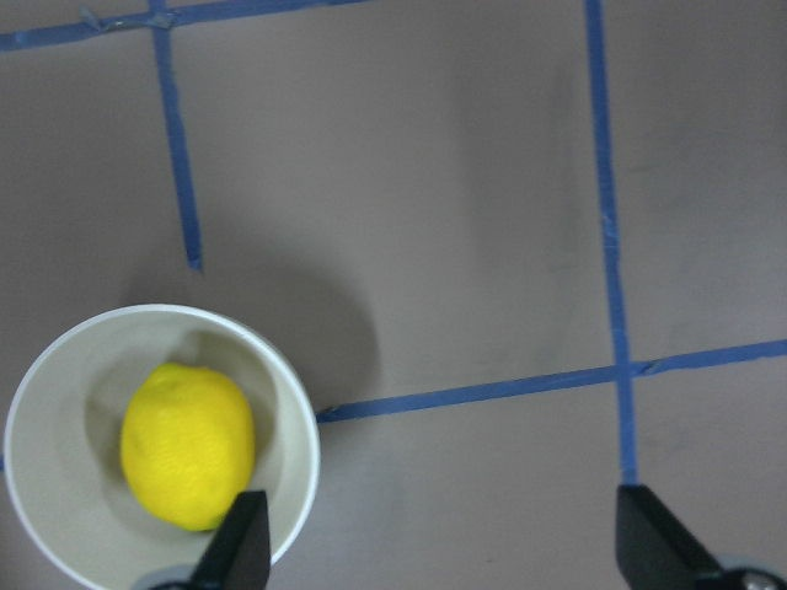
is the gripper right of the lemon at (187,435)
yes

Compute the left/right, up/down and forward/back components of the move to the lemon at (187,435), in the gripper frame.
left by 11.6 centimetres, down by 2.7 centimetres, forward by 12.3 centimetres

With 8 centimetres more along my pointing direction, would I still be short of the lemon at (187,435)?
yes

